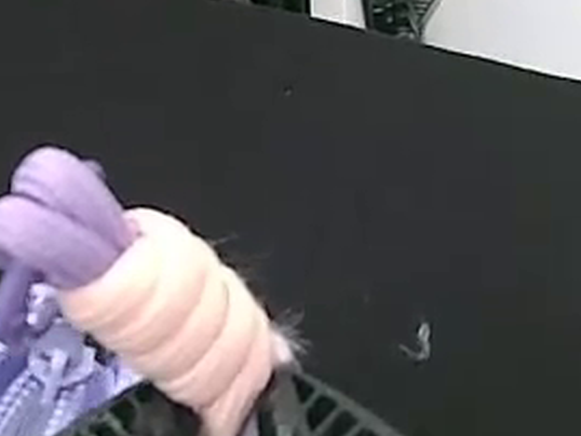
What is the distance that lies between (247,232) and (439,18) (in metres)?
0.954

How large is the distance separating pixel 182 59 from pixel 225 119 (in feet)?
0.126

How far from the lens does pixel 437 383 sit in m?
0.408

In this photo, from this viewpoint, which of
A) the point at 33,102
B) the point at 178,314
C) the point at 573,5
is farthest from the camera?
the point at 573,5

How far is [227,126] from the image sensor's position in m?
0.449

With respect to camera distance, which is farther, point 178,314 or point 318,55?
point 318,55

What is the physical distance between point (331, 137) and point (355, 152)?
0.013 metres

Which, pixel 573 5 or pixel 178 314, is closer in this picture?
pixel 178 314

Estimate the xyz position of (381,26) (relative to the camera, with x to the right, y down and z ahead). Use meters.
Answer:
(0.117, -0.248, 1.266)

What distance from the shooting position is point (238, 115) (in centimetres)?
45.3

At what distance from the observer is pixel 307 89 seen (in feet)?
1.555

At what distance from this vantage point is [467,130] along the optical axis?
1.603 feet

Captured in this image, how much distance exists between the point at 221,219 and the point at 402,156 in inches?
3.95

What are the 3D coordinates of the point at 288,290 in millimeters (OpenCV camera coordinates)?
(-1, 31, 412)

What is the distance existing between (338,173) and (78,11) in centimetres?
14.4

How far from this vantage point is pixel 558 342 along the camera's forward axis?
1.427 ft

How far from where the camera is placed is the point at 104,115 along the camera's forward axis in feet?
1.421

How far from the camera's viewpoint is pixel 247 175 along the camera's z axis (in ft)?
1.433

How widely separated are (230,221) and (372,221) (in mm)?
67

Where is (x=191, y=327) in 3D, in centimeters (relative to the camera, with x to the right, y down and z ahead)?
(-1.2, 1.3, 12.0)

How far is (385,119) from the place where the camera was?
47.7cm

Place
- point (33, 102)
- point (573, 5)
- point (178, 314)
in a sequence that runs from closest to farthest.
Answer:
1. point (178, 314)
2. point (33, 102)
3. point (573, 5)
